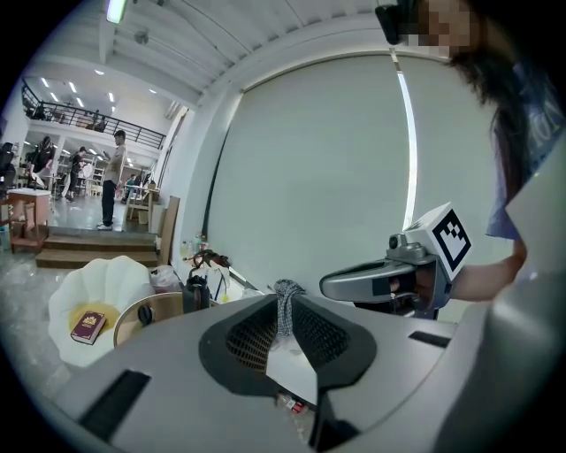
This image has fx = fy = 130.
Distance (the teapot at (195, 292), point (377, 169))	1008 millimetres
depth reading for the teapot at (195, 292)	485 millimetres
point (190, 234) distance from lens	1307 millimetres
